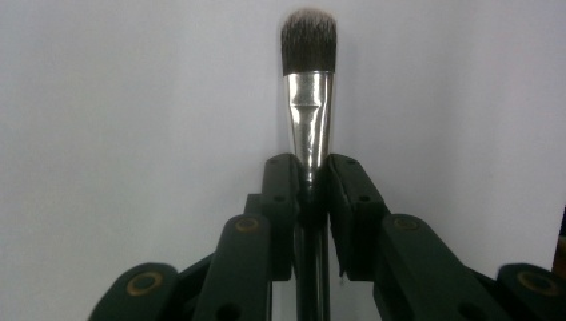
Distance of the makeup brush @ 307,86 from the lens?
~89mm

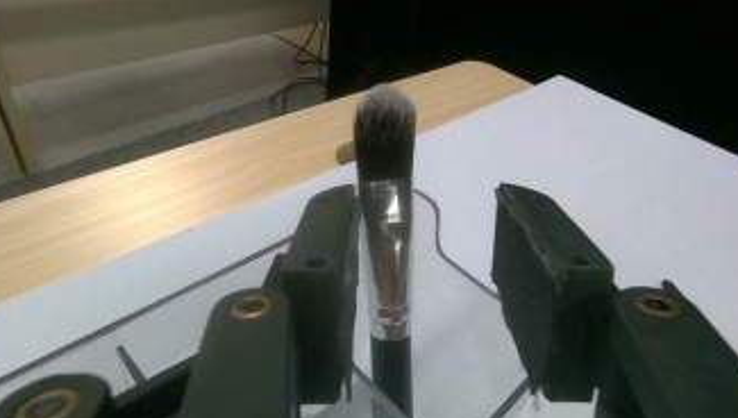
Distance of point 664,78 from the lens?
~801mm

